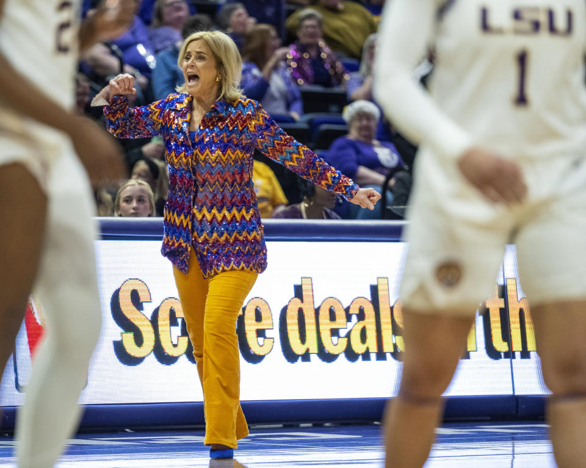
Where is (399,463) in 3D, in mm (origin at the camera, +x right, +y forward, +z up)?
(261, 4672, -562)

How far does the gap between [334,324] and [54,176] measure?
7.28 meters

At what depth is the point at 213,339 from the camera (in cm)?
902

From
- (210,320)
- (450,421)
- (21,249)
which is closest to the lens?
(21,249)

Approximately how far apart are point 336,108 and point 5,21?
16.6 meters

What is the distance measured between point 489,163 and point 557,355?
1.89ft

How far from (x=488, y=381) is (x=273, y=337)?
1.53 metres

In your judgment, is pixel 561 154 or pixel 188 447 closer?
pixel 561 154

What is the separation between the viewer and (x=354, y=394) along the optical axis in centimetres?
1139

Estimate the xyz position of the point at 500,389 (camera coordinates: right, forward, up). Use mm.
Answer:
(1293, 11906, -971)

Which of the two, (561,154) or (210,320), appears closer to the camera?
(561,154)

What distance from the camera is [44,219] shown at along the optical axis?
416 centimetres

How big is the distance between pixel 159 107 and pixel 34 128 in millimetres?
5516

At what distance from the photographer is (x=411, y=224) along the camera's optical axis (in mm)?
4652

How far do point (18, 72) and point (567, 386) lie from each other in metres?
1.46

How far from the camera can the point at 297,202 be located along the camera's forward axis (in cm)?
1659

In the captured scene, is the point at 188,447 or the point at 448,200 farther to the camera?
the point at 188,447

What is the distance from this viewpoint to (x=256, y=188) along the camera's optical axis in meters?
15.0

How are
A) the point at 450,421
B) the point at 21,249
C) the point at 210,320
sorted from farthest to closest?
the point at 450,421, the point at 210,320, the point at 21,249

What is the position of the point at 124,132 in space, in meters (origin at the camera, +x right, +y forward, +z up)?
(-0.86, 9.73, 0.52)

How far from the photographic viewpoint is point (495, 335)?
1199 cm

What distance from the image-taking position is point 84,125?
4.14 meters

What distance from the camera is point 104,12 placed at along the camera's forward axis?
5.28 metres
